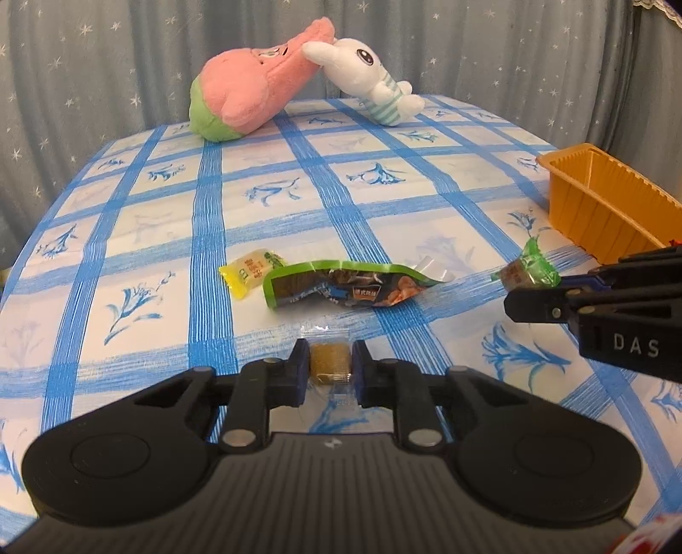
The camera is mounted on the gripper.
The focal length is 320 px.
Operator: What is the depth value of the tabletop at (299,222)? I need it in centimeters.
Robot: 26.3cm
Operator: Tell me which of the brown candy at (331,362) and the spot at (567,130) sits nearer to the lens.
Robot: The brown candy at (331,362)
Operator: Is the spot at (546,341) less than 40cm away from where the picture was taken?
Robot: Yep
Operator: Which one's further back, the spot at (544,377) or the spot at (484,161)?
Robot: The spot at (484,161)
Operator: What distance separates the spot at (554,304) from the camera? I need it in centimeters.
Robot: 14.0cm
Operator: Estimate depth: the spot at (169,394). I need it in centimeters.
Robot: 8.0cm
